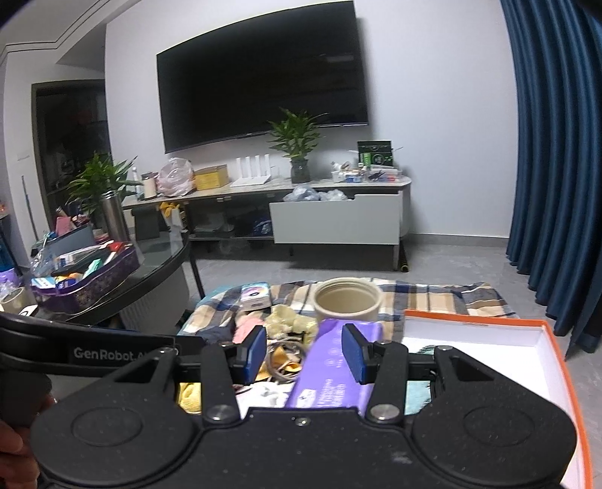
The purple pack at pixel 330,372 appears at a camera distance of 0.22 m.
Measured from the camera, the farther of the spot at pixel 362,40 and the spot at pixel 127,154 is the spot at pixel 127,154.
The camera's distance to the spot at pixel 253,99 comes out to 1.39 m.
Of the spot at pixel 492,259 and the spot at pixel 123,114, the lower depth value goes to the spot at pixel 492,259.
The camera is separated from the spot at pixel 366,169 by 1.30 m.
